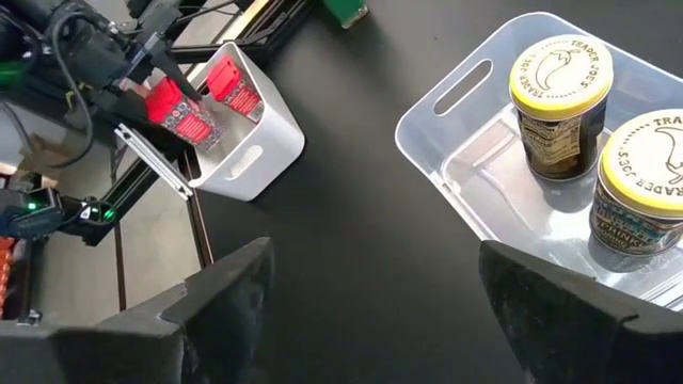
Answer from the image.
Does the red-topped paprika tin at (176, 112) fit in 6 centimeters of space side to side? yes
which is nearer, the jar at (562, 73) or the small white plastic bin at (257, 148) the jar
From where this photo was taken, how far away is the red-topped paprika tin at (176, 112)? 40.8 centimeters
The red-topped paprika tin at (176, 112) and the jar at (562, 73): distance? 39.0 centimeters
